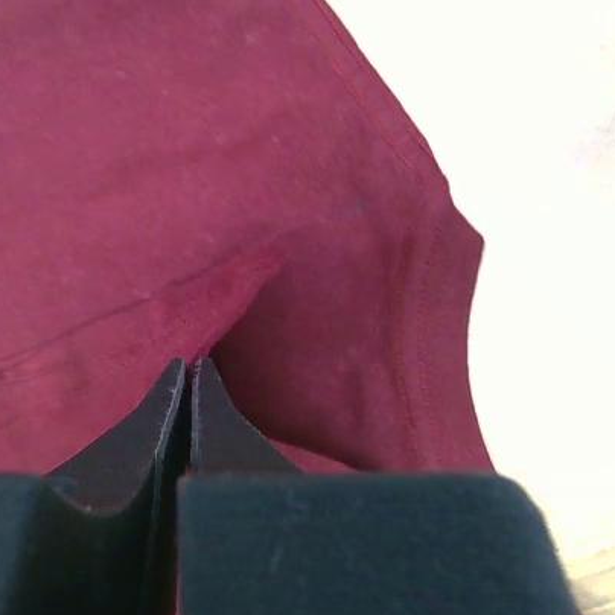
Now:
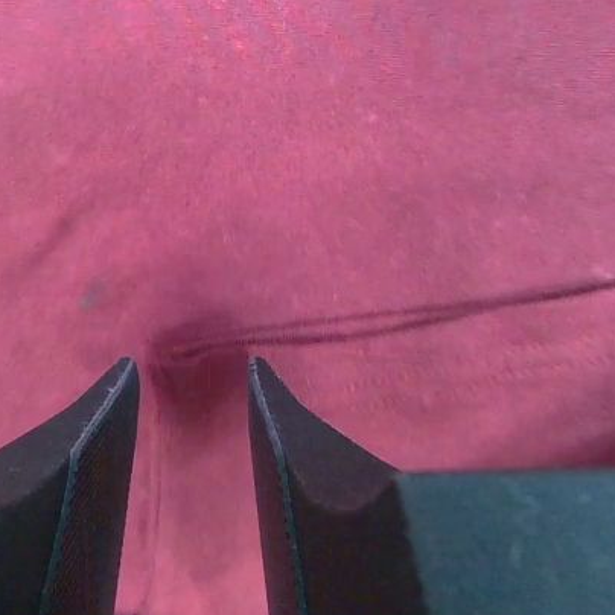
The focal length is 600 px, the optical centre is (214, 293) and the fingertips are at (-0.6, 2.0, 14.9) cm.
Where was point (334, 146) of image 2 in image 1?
out of view
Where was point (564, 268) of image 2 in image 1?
[115, 296]
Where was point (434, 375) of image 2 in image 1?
[60, 385]
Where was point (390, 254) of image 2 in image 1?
[11, 314]
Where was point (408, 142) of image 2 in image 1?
out of view
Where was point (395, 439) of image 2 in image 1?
[54, 434]
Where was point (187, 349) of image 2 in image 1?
out of view
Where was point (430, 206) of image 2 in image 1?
[21, 279]
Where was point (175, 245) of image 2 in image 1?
out of view
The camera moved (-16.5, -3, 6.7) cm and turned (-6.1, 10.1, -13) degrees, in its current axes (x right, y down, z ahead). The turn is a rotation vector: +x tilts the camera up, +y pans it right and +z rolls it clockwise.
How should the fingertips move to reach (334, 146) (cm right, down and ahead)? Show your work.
Match in image 1: out of view, so can't triangulate
Depth ~ 14.8 cm
Right of the camera = (x - centre x) * depth / focal length = (334 - 214) * 14.8 / 600 = 3.0 cm
Down from the camera = (y - centre y) * depth / focal length = (146 - 293) * 14.8 / 600 = -3.6 cm
From the fingertips = (right, down, depth) - fingertips = (3.0, -3.6, 14.8) - (-0.6, 2.0, 14.9) = (3.6, -5.6, -0.1) cm
Between the fingers? no
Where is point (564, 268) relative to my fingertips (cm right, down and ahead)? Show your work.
Match in image 1: (115, 296)
Lens distortion: small
Without the rotation = (115, 296) rotated by (6.1, -10.1, 13) degrees = (11, 195)
Disparity in x = 11 - 564 = -553 px
Pixels from centre = 11 - 214 = -203 px
Depth = (focal length * move right - pixels from centre * move ahead) / disparity = (600 * (-16.5) - (-203) * 6.7) / (-553) = (-9900 - (-1360.1)) / (-553) = -8539.9 / (-553) = 15.4 cm
Right of the camera = (x - centre x) * depth / focal length = (564 - 214) * 15.4 / 600 = 9.0 cm
Down from the camera = (y - centre y) * depth / focal length = (268 - 293) * 15.4 / 600 = -0.6 cm
From the fingertips = (right, down, depth) - fingertips = (9.0, -0.6, 15.4) - (-0.6, 2.0, 14.9) = (9.6, -2.6, 0.5) cm
Between the fingers? no
